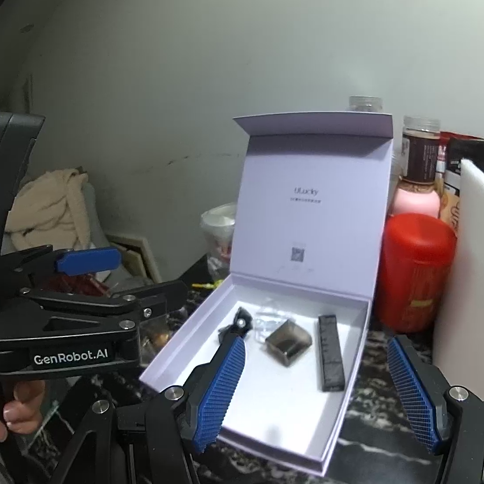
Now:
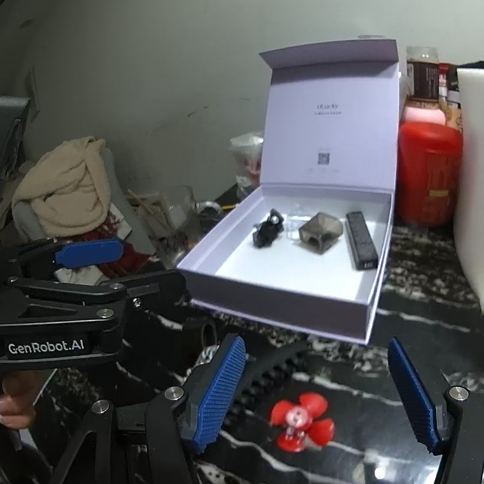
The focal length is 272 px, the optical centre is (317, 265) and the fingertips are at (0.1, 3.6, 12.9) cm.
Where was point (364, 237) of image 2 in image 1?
[334, 354]
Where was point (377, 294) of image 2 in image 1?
[340, 422]
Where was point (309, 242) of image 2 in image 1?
[275, 351]
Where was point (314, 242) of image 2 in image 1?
[280, 354]
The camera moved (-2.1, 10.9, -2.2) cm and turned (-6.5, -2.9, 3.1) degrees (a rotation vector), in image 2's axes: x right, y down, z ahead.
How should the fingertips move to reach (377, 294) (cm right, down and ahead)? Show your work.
In image 1: (340, 422)
Lens distortion: too large to triangulate
Depth by eye: about 30.3 cm
Right of the camera = (x - centre x) * depth / focal length = (377 - 317) * 30.3 / 272 = 6.7 cm
Down from the camera = (y - centre y) * depth / focal length = (294 - 265) * 30.3 / 272 = 3.2 cm
Offset = (right, down, depth) - fingertips = (6.7, 3.2, 30.3) - (0.1, 3.6, 12.9) = (6.6, -0.4, 17.4) cm
Between the fingers? no
